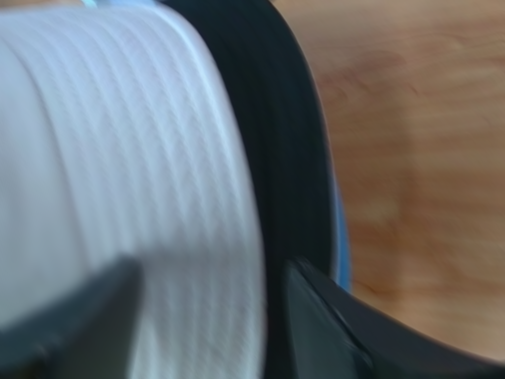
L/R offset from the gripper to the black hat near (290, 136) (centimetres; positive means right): 2.7
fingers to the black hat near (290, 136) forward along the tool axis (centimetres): 4.0
